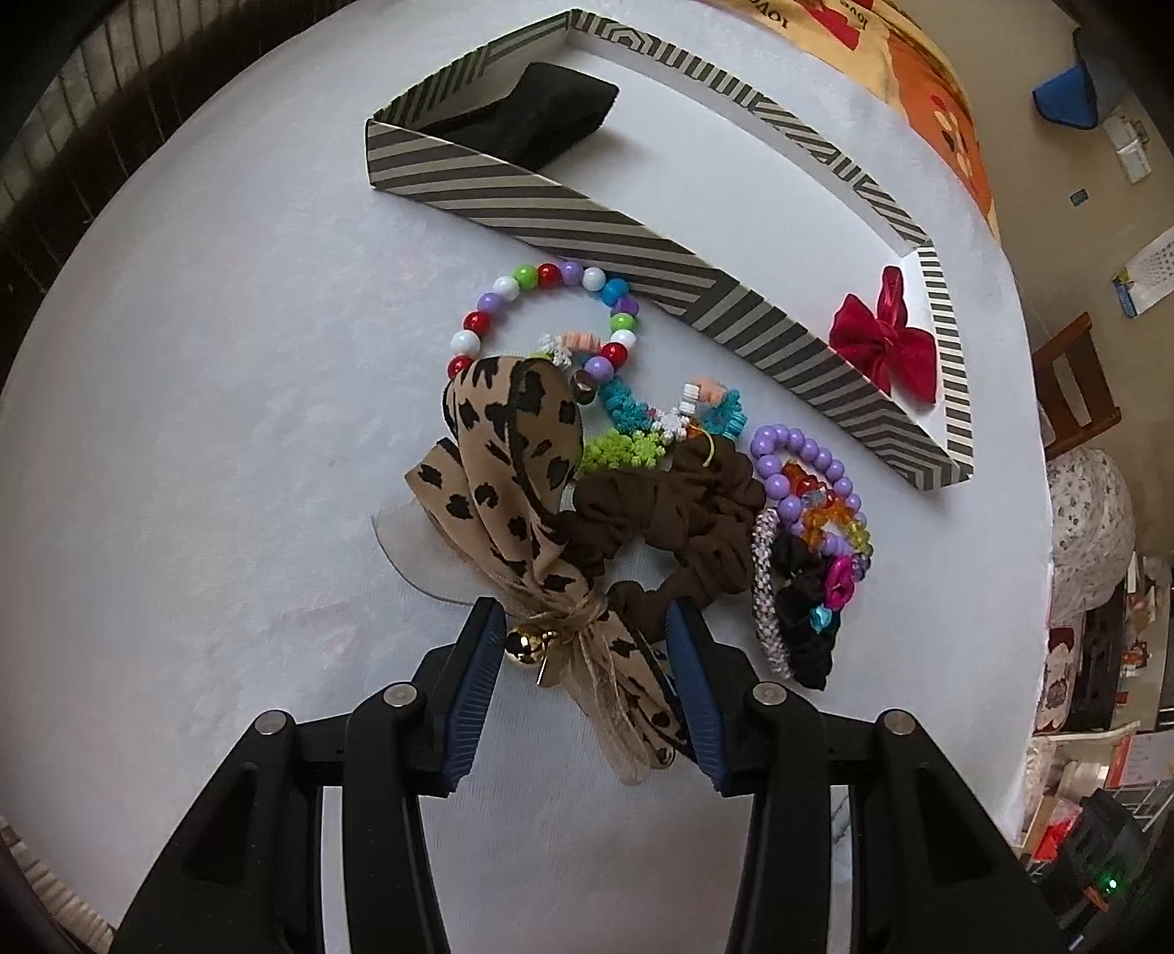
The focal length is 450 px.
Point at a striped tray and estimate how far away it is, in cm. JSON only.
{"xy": [430, 170], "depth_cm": 12.9}
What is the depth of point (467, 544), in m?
0.11
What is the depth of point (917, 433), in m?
0.17
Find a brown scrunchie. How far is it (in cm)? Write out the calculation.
Position in the image: (695, 511)
Opposite edges: (634, 468), (711, 602)
Apparent size = sqrt((711 - 634)^2 + (602 - 468)^2) = 155 px
Physical size: about 4.9 cm
Depth = focal length * physical size / apparent size = 450 * 4.9 / 155 = 14.2 cm
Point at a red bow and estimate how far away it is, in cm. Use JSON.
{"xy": [878, 346], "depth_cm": 19.6}
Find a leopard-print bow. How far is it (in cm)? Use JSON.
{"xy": [491, 488], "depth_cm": 10.2}
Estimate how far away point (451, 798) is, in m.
0.12
